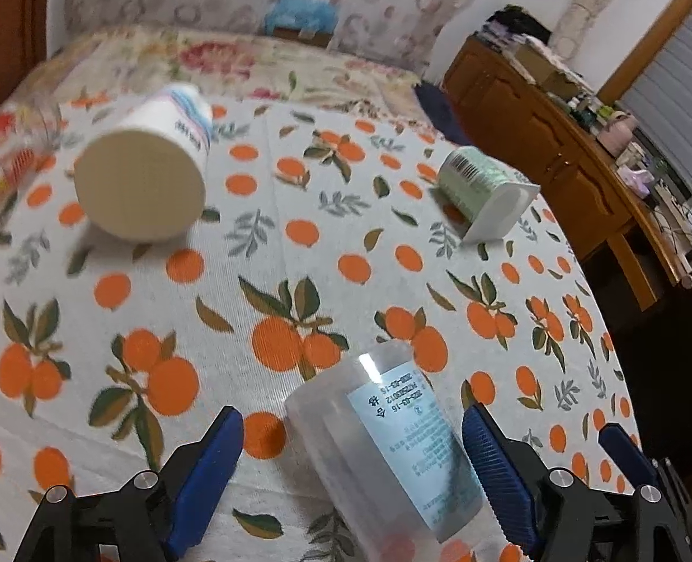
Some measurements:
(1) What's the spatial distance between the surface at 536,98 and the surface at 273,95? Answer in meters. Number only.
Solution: 1.224
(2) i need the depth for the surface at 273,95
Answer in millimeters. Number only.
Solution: 808
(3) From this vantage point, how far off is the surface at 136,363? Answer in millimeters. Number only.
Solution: 131
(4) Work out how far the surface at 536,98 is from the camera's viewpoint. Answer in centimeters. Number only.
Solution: 127.1
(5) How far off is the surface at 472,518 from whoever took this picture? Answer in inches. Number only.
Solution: 3.6
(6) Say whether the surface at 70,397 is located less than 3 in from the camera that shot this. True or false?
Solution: False.
